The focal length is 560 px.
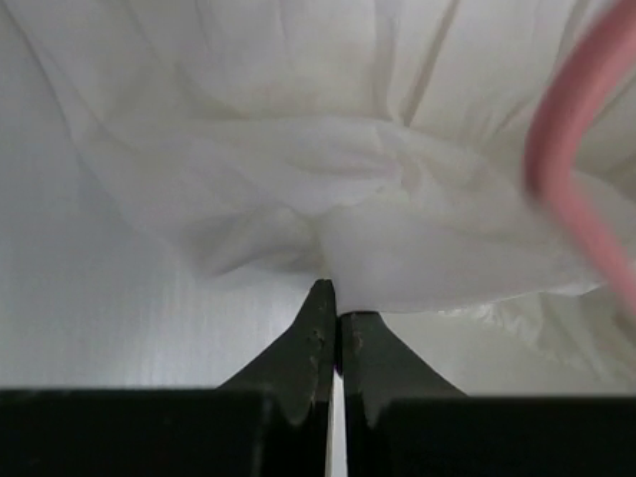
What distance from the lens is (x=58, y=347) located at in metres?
0.19

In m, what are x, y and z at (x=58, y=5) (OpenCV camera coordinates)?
(-0.072, -0.064, 0.155)

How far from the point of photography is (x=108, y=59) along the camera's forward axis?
0.535 feet

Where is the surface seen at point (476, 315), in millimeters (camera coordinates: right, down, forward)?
(64, 31, 226)

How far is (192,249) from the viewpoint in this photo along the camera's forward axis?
18.7cm

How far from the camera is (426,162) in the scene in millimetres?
193

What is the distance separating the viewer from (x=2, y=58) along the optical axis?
0.542 feet

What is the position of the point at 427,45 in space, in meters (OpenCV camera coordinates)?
(0.036, -0.064, 0.182)

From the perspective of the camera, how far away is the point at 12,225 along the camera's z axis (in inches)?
7.13

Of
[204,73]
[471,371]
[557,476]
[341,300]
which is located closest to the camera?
[557,476]

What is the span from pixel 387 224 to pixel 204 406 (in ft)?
0.52

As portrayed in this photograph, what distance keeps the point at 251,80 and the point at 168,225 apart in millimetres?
53

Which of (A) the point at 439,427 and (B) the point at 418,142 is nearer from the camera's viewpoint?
(A) the point at 439,427

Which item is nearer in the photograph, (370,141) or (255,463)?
(255,463)

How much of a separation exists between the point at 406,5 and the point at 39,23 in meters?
0.11

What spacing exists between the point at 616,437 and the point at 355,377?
5.5 cm

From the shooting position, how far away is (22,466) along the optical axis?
3.3 centimetres

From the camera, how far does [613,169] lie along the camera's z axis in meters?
0.23

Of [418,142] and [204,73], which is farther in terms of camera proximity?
[418,142]

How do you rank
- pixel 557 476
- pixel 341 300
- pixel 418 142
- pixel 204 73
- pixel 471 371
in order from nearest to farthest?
pixel 557 476 → pixel 341 300 → pixel 204 73 → pixel 418 142 → pixel 471 371

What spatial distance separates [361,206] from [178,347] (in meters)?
0.08

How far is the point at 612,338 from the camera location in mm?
236

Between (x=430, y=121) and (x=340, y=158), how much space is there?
3.7 centimetres
